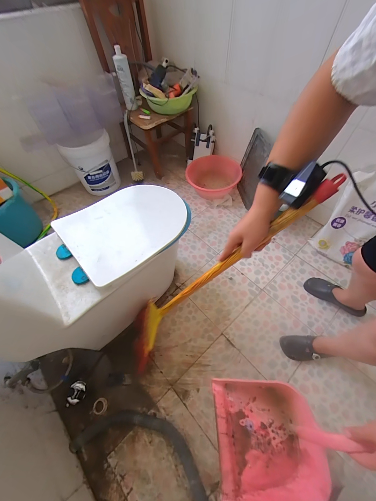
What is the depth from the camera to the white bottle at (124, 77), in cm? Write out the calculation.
Edge pixels: (116, 44), (132, 110)
True size parallel to the image plane ≈ 40.1 cm
Size in the image = √((132 - 116)² + (110 - 44)²) = 68 px
Focal length ≈ 200 px
Distance = focal length · true size / size in the image = 200 · 40.1 / 68 = 117.9 cm
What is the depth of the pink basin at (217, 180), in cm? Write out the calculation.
Edge pixels: (185, 176), (241, 176)
True size parallel to the image plane ≈ 40.5 cm
Size in the image = 241 - 185 = 56 px
Distance = focal length · true size / size in the image = 200 · 40.5 / 56 = 144.6 cm
